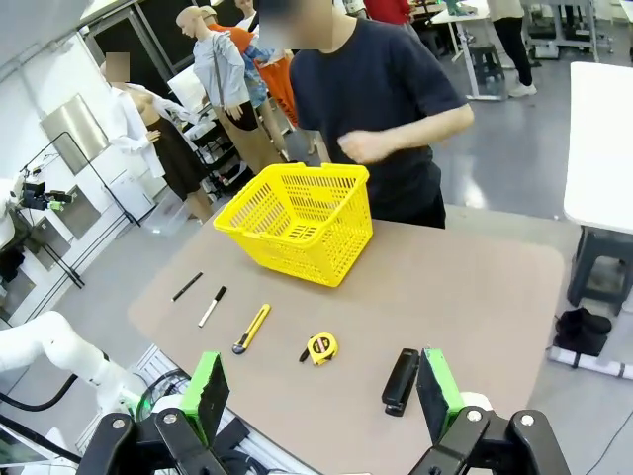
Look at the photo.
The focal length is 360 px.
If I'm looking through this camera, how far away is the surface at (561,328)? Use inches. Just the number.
50.4
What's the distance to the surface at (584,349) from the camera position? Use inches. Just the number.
46.1
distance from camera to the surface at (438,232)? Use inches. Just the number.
32.6
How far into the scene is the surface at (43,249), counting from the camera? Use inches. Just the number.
128.8
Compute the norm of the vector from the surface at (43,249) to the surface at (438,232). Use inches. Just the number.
166.4
